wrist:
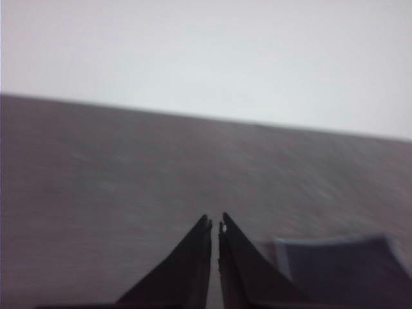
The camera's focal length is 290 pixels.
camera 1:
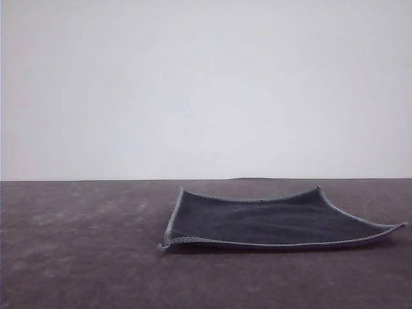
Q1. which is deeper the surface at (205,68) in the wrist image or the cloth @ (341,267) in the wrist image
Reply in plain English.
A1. Of the surface at (205,68) in the wrist image and the cloth @ (341,267) in the wrist image, the more remote from the camera is the surface at (205,68) in the wrist image.

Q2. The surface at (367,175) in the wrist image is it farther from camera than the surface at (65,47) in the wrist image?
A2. Yes

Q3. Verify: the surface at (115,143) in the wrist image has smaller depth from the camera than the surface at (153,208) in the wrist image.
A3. No

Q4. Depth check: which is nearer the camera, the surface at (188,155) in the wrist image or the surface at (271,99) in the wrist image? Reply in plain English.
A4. Of the surface at (188,155) in the wrist image and the surface at (271,99) in the wrist image, the lower depth value goes to the surface at (188,155) in the wrist image.

